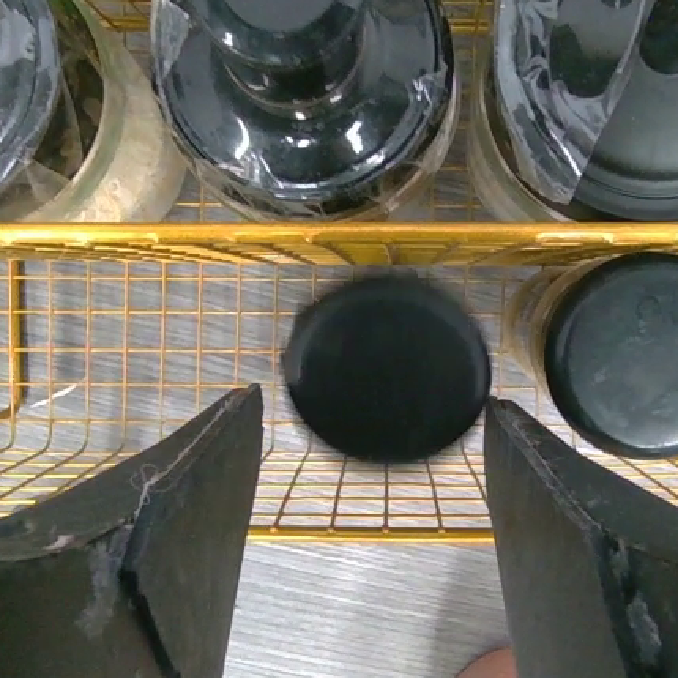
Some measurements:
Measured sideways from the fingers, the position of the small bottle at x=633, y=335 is 0.051 meters right.
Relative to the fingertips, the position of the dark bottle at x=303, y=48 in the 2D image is higher.
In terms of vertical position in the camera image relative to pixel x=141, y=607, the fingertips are further up.
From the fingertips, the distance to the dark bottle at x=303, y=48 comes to 0.079 meters.
